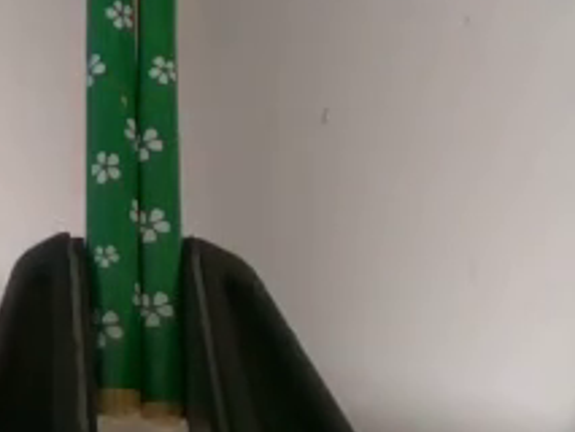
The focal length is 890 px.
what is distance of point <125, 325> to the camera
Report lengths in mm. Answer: Depth: 119 mm.
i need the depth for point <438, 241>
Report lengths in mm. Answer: Its depth is about 304 mm.
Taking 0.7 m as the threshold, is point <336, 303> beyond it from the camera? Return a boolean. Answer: false
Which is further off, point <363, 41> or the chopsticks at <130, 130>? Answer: Probably point <363, 41>.
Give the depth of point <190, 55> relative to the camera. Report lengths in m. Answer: Close to 0.283 m.
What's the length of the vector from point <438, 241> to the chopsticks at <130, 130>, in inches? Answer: My estimate is 7.5 in.
